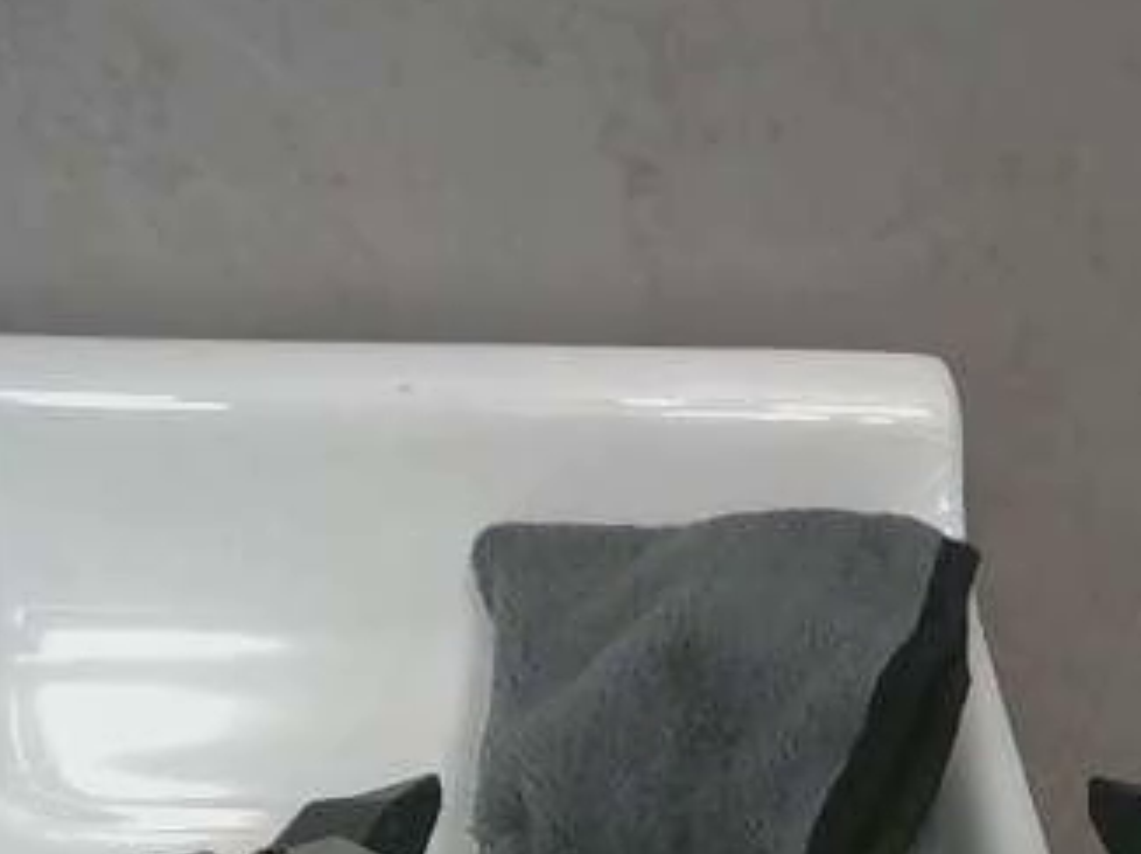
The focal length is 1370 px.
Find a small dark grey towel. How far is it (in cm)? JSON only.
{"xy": [729, 698], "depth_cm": 23.4}
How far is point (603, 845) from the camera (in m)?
0.222
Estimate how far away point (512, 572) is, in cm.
27.4
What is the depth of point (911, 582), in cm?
25.2
